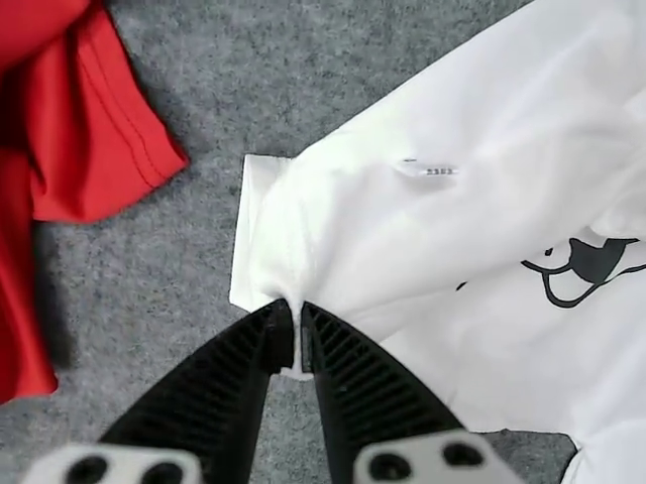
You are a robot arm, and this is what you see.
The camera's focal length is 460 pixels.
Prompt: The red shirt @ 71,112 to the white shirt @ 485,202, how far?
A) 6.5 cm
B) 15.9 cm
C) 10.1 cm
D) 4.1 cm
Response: B

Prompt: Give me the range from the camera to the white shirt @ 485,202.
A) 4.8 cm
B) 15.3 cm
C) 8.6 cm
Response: B

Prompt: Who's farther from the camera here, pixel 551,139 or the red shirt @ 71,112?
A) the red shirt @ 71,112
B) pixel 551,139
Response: A

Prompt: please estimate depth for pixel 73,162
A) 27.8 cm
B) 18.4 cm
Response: B

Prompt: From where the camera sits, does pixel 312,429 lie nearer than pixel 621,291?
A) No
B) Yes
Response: A

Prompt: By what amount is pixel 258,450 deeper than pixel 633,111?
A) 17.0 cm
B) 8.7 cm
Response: B

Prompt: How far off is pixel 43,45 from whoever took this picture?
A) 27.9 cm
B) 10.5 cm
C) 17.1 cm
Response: C

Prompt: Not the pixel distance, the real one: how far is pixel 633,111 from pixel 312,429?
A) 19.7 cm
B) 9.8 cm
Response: A

